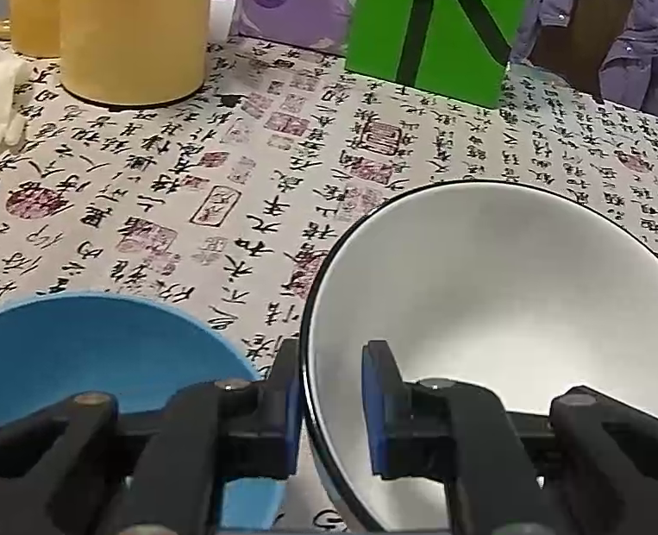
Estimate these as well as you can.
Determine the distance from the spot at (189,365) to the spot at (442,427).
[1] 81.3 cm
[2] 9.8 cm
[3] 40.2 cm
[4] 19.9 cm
4
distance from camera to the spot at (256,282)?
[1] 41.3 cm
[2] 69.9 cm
1
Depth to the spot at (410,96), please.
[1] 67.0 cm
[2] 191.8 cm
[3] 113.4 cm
1
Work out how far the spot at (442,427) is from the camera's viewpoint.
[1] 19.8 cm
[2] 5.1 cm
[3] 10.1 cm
3
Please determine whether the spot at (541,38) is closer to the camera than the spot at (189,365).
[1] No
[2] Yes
1
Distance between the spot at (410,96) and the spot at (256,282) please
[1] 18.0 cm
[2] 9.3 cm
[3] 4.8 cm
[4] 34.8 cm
4
